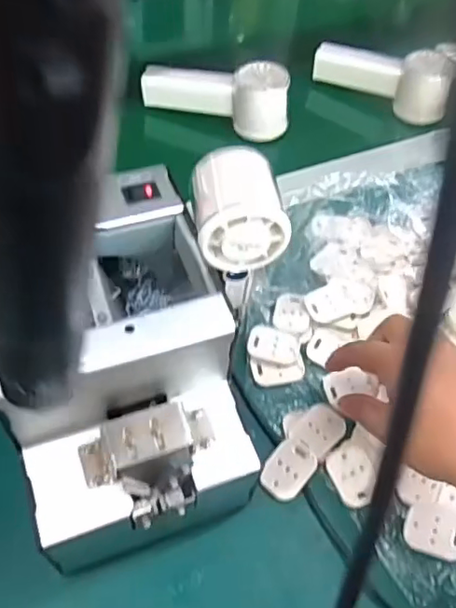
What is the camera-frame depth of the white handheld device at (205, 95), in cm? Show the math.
Edges: (143, 102), (287, 102)
Physical size across the line of sight: about 14.6 cm
Size in pixels = 287 - 143 = 144 px
Focal length: about 590 px
Depth = focal length * physical size / size in pixels = 590 * 14.6 / 144 = 59.8 cm
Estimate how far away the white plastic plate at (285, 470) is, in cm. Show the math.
Edges: (306, 445), (269, 494)
Physical size across the line of sight: about 4.3 cm
Size in pixels = sqrt((306 - 269)^2 + (494 - 445)^2) = 61 px
Depth = focal length * physical size / size in pixels = 590 * 4.3 / 61 = 41.6 cm
